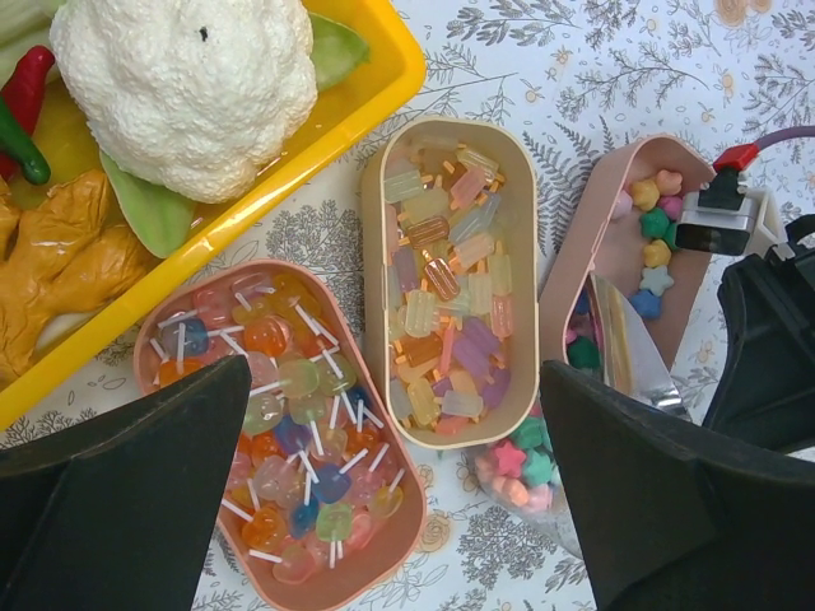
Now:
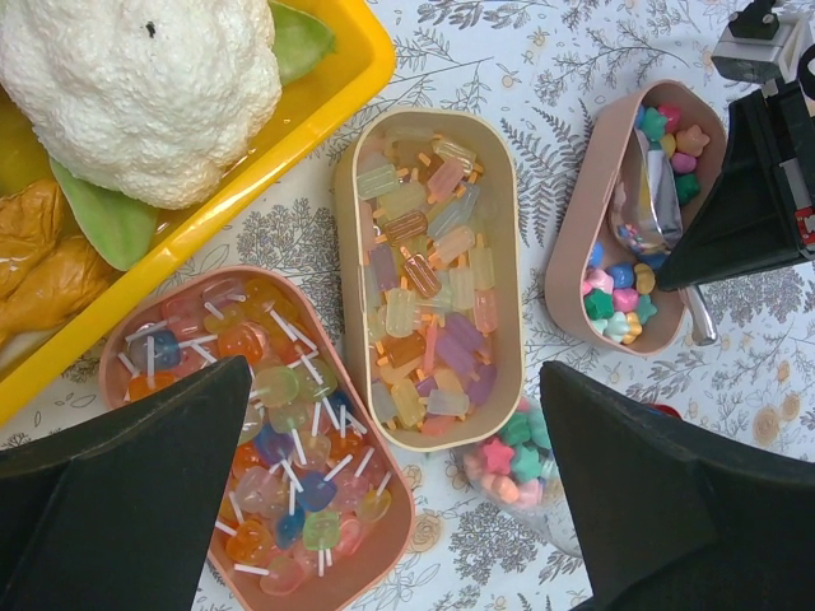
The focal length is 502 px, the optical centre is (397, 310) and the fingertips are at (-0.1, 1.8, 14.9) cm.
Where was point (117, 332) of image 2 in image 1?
[151, 319]
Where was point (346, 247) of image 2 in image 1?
[371, 248]
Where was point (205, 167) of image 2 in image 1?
[243, 164]
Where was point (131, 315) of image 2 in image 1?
[164, 302]
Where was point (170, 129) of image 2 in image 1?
[214, 126]
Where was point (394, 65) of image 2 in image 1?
[423, 77]
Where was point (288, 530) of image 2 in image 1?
[302, 519]
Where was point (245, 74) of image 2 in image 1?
[285, 78]
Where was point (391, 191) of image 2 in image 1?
[415, 196]
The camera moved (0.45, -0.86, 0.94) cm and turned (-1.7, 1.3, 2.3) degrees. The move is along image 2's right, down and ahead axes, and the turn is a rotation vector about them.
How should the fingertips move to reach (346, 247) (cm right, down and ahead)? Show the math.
Match in image 1: (371, 248)
Lens distortion: small
Corrected for the turn = (371, 248) rotated by (1.7, -1.3, -2.3) degrees = (357, 234)
Disparity in y = 234 - 247 = -13 px
Pixels from centre = 234 - 310 = -76 px
Depth = (focal length * move down - pixels from centre * move ahead) / disparity = (502 * (-0.86) - (-76) * 0.94) / (-13) = (-431.72 - (-71.44)) / (-13) = -360.28 / (-13) = 27.7 cm
Right of the camera = (x - centre x) * depth / focal length = (346 - 397) * 27.7 / 502 = -2.8 cm
Down from the camera = (y - centre y) * depth / focal length = (247 - 310) * 27.7 / 502 = -3.5 cm
From the fingertips = (right, down, depth) - fingertips = (-2.8, -3.5, 27.7) - (-0.1, 1.8, 14.9) = (-2.7, -5.3, 12.8) cm
Would closing now pinch that exact spot? no
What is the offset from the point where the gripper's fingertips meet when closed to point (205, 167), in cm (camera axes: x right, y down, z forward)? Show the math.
Match in image 1: (243, 164)
Lens distortion: small
Corrected for the turn = (243, 164) rotated by (1.7, -1.3, -2.3) degrees = (223, 153)
Disparity in x = 223 - 205 = 18 px
Pixels from centre = 223 - 397 = -174 px
Depth = (focal length * move right - pixels from centre * move ahead) / disparity = (502 * 0.45 - (-174) * 0.94) / 18 = (225.9 - (-163.56)) / 18 = 389.46 / 18 = 21.6 cm
Right of the camera = (x - centre x) * depth / focal length = (205 - 397) * 21.6 / 502 = -8.3 cm
Down from the camera = (y - centre y) * depth / focal length = (167 - 310) * 21.6 / 502 = -6.2 cm
From the fingertips = (right, down, depth) - fingertips = (-8.3, -6.2, 21.6) - (-0.1, 1.8, 14.9) = (-8.2, -8.0, 6.7) cm
Would closing now pinch that exact spot? no
